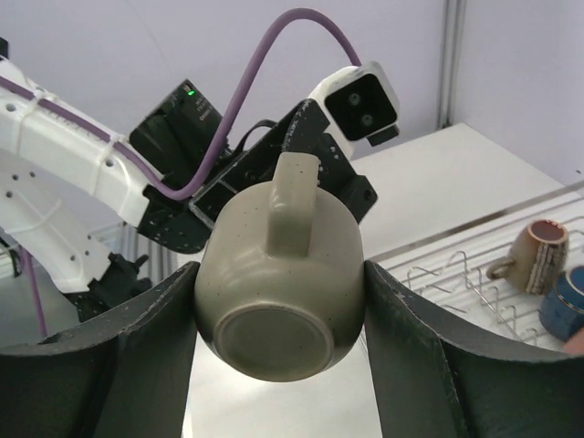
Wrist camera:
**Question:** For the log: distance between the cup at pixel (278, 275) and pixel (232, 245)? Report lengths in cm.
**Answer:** 2.0 centimeters.

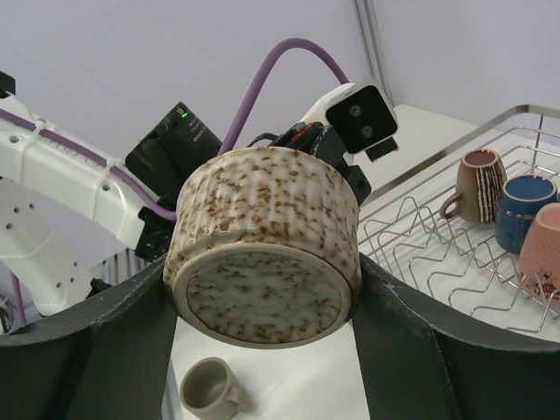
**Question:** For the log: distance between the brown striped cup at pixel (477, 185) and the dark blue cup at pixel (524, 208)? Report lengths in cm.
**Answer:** 7.5 centimeters.

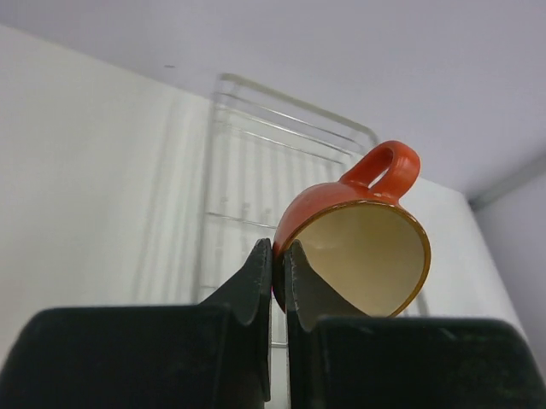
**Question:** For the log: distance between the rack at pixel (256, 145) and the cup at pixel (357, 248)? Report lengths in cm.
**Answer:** 49.7 centimeters.

